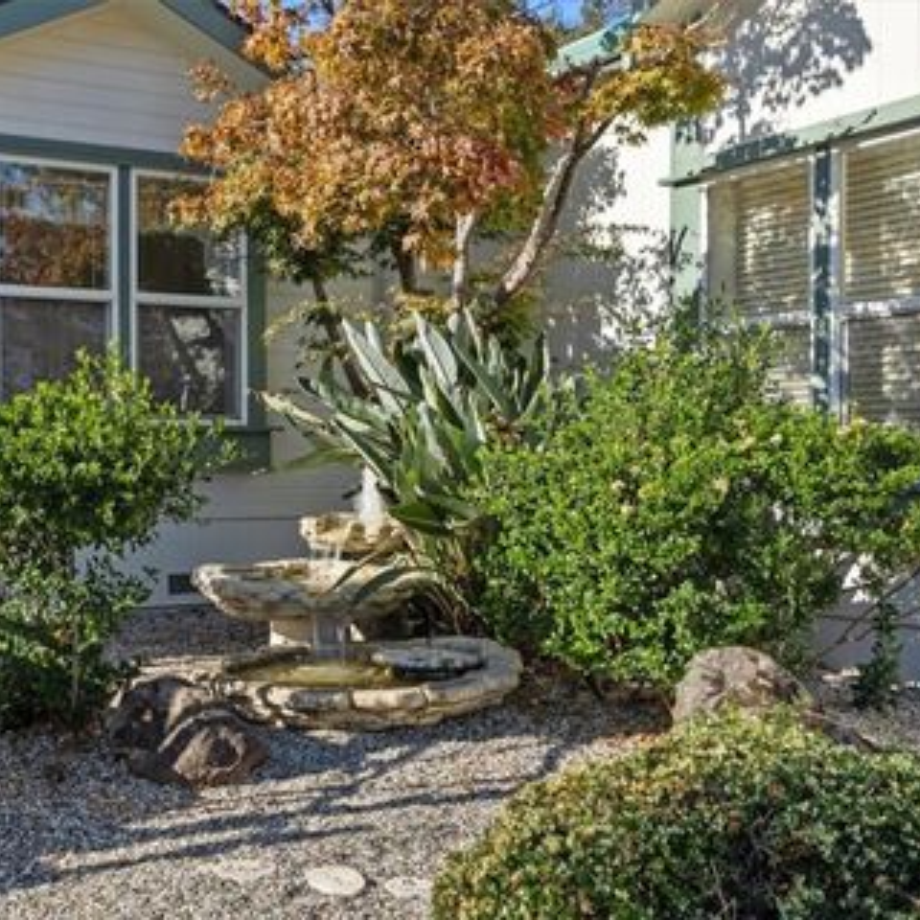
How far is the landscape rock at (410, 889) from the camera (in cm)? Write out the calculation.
Edge pixels: (382, 886), (432, 888)
Physical size ≈ 14.7 cm
Size in pixels = sqrt((432 - 382)^2 + (888 - 886)^2) = 50 px
Focal length ≈ 1240 px
Distance = focal length * physical size / size in pixels = 1240 * 14.7 / 50 = 364.6 cm
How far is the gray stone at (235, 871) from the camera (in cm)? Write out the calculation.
Edge pixels: (206, 871), (273, 871)
Physical size ≈ 20.8 cm
Size in pixels = 273 - 206 = 67 px
Distance = focal length * physical size / size in pixels = 1240 * 20.8 / 67 = 385.0 cm
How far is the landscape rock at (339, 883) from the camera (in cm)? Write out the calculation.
Edge pixels: (303, 878), (367, 882)
Physical size ≈ 19.1 cm
Size in pixels = sqrt((367 - 303)^2 + (882 - 878)^2) = 64 px
Distance = focal length * physical size / size in pixels = 1240 * 19.1 / 64 = 370.1 cm
